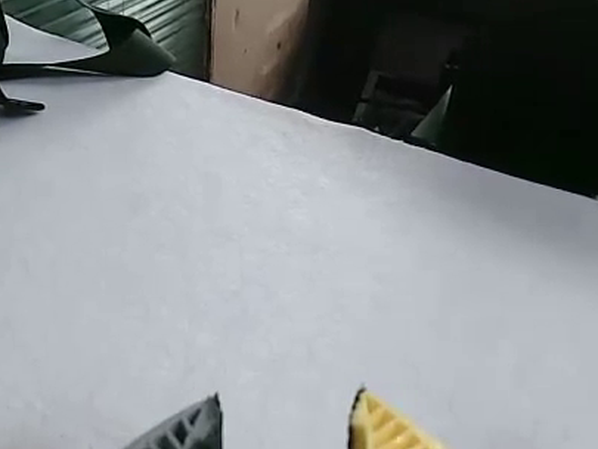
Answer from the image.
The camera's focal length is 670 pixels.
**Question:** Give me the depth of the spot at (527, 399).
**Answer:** 310 mm

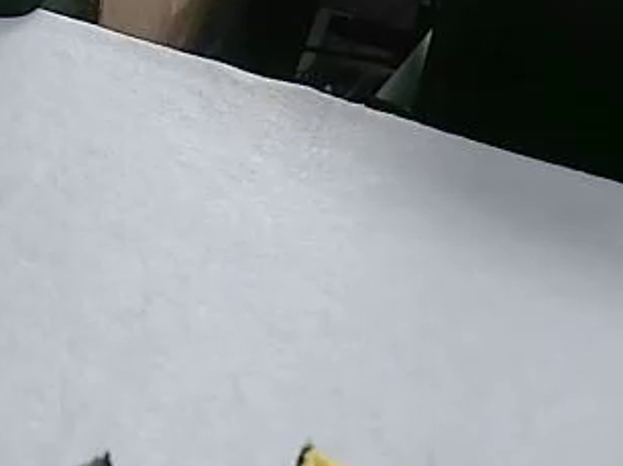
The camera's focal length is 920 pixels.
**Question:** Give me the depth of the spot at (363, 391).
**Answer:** 328 mm

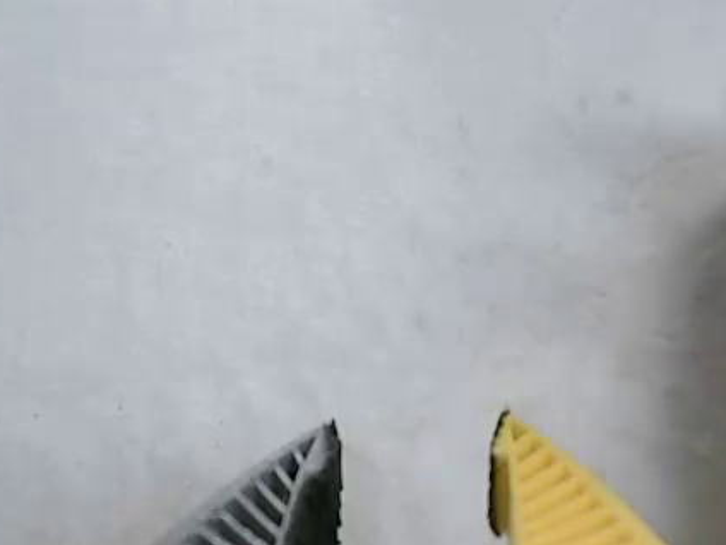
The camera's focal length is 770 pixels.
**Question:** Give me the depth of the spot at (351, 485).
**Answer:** 196 mm

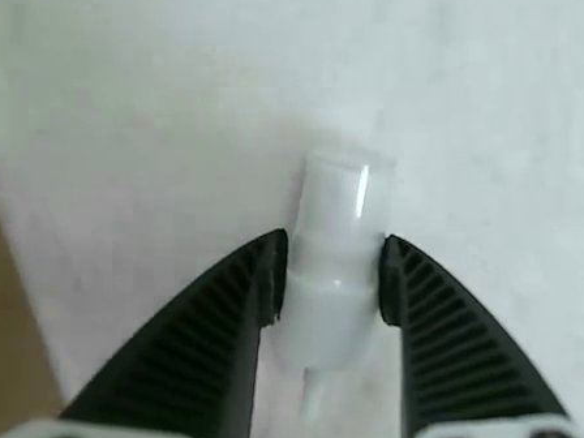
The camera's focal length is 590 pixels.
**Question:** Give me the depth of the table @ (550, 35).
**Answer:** 119 mm

